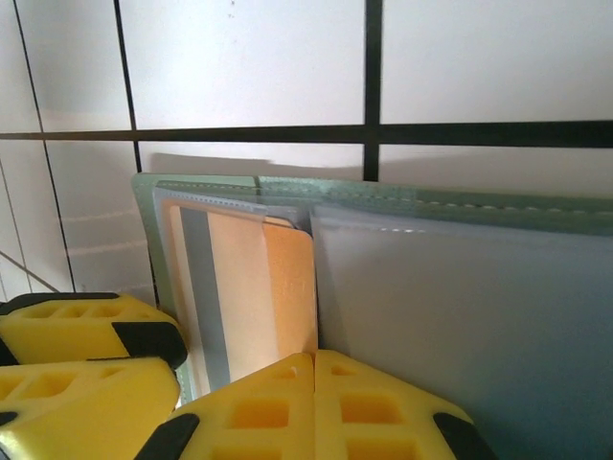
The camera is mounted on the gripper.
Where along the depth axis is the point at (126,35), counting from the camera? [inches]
It's 5.0 inches away.

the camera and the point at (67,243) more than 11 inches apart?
No.

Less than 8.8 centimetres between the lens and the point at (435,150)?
Yes.

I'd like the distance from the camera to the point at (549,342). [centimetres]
That's 6.2 centimetres.

